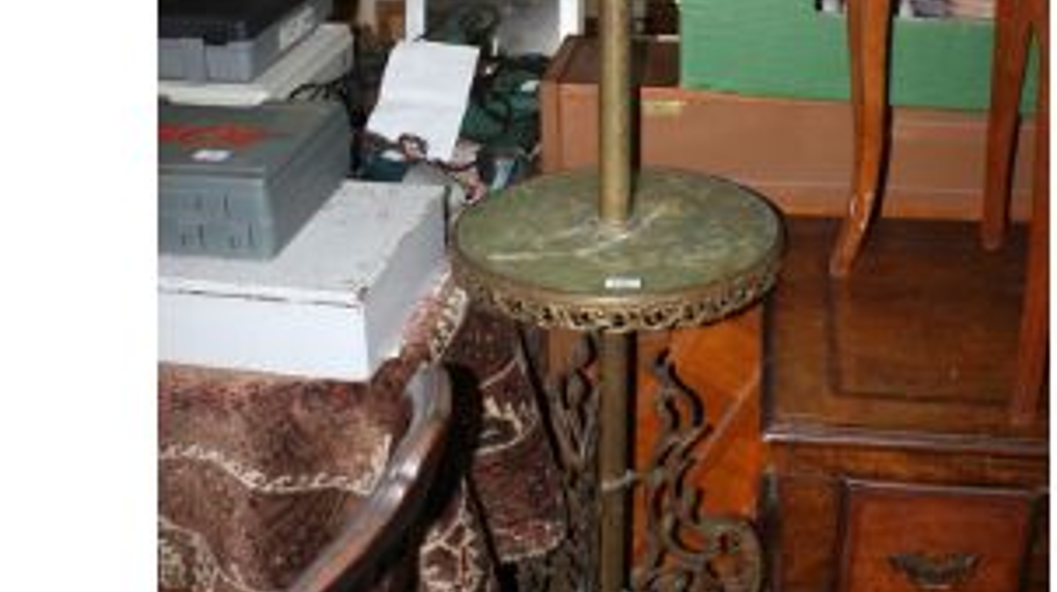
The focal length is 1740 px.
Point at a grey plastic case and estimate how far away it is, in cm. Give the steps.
Location: (246, 173)
Edges: (159, 208), (348, 131)
Span in the image = sqrt((348 - 159)^2 + (208 - 131)^2) = 204 px
True span: about 22.9 cm
Distance from the camera = focal length * true span / span in the image = 1740 * 22.9 / 204 = 195.3 cm
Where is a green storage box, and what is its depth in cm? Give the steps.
Location: (820, 50)
Edges: (680, 22), (1034, 82)
Span in the image = sqrt((1034 - 680)^2 + (82 - 22)^2) = 359 px
True span: about 46.4 cm
Distance from the camera = focal length * true span / span in the image = 1740 * 46.4 / 359 = 224.9 cm
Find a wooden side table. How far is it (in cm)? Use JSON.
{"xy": [1002, 110], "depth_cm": 210.8}
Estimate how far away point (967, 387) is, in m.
1.943
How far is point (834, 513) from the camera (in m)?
1.915
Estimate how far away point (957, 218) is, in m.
2.326
